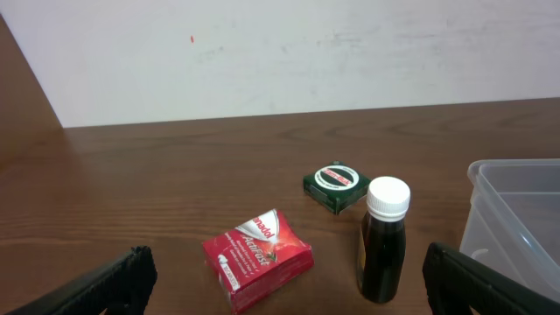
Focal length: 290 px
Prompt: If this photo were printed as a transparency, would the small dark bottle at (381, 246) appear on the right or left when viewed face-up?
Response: Right.

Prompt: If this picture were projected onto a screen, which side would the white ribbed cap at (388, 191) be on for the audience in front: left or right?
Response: Right.

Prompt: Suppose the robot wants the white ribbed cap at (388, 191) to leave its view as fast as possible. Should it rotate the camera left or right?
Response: Left.

